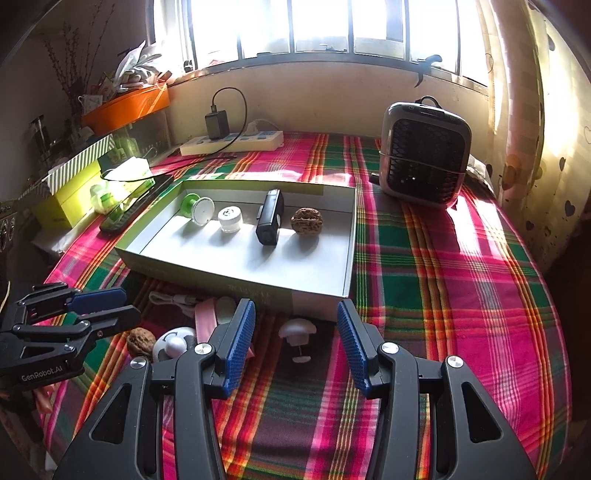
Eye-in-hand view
Measured in 3D, the distance from the white round gadget at (174, 345) to the small heater at (425, 159) is 30.9 centimeters.
In the depth comparison of point (410, 301) and the small heater at (425, 159), the closer one is point (410, 301).
The camera is separated from the plaid cloth at (443, 277) by 18.5 centimeters.
Seen from the camera, of the white round gadget at (174, 345) and the power strip at (233, 142) the further one is the power strip.
The straight-line distance between the power strip at (233, 142) and the plaid cloth at (443, 277) is 45.3 centimeters.
The distance between the lens and point (469, 303) is 16.0 centimeters.
Point (330, 65) sits 39.4 centimeters from the camera.
